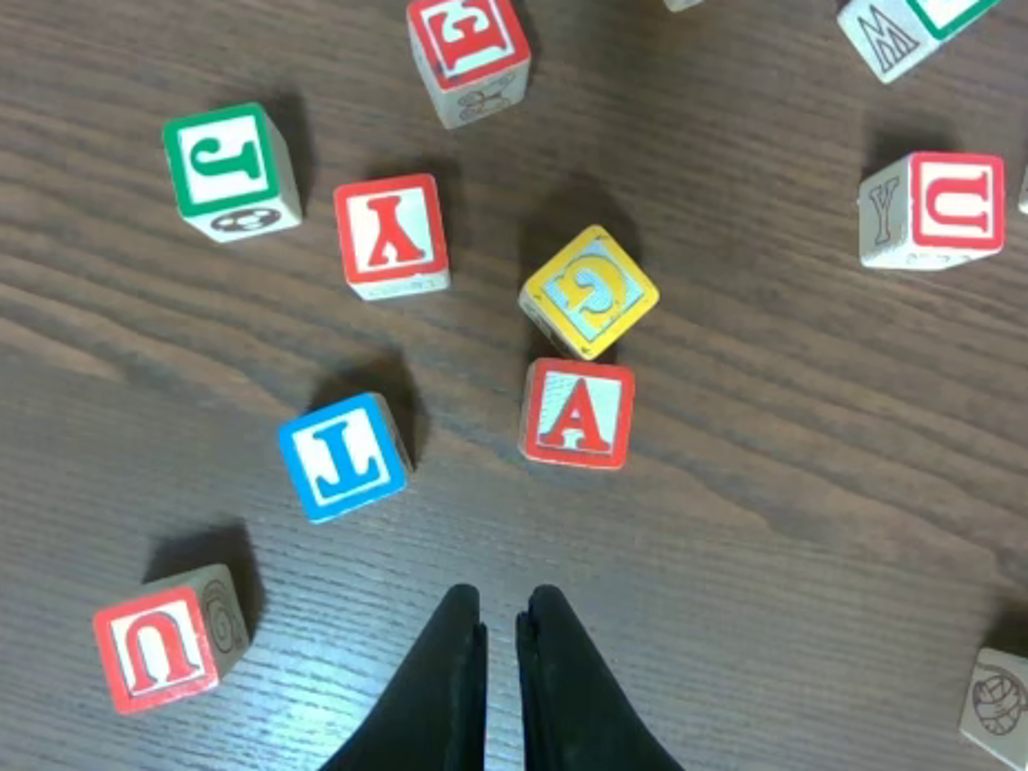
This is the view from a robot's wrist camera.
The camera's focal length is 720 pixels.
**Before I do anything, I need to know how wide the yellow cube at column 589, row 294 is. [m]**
roughly 0.033 m

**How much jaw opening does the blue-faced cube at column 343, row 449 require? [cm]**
roughly 3.3 cm

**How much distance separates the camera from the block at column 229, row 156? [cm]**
roughly 21.2 cm

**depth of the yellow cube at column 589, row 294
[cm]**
roughly 21.3 cm

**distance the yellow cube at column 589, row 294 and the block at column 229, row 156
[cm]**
roughly 11.4 cm

